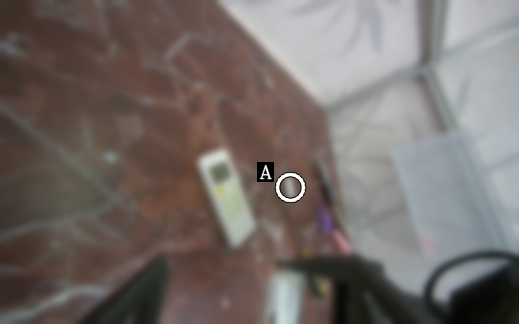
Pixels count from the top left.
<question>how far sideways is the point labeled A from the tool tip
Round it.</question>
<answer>right 8 centimeters</answer>
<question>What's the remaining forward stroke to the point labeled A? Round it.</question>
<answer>30 centimeters</answer>
